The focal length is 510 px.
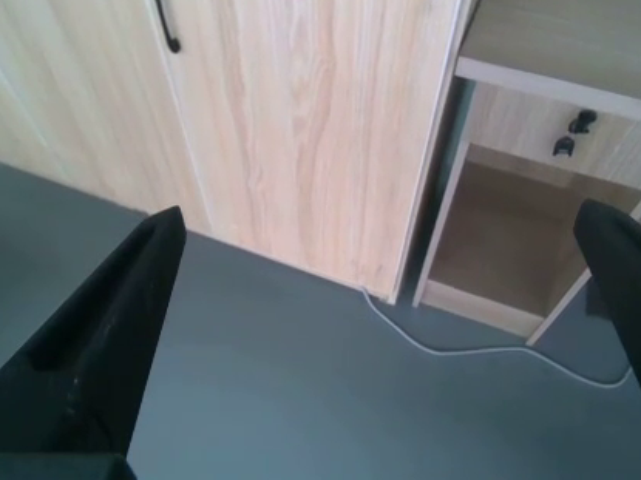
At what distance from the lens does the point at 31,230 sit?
49.32 inches

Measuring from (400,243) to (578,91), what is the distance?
42.2cm

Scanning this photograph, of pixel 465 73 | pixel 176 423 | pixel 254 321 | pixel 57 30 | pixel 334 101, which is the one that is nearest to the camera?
pixel 465 73

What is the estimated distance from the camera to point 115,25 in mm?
805

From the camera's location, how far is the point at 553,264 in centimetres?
110.2

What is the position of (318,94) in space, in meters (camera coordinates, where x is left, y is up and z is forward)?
(0.001, 0.214, 0.760)

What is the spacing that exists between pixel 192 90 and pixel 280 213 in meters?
0.292

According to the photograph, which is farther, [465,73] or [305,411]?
[305,411]

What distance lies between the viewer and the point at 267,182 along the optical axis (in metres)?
0.958

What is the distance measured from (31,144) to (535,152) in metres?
1.061

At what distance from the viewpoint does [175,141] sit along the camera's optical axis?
96.8 cm

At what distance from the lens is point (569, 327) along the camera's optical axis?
3.845 feet

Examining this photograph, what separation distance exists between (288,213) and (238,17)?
15.70 inches

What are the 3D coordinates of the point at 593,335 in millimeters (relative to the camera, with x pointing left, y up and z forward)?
(-631, -222, 1163)

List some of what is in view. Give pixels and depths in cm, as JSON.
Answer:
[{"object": "cupboard doors", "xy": [298, 94], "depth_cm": 77.4}, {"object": "grey floor", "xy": [298, 388], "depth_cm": 107.9}]

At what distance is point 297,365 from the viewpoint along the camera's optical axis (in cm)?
110.7

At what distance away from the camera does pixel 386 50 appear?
0.666 meters

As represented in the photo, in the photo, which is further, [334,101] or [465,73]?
[334,101]
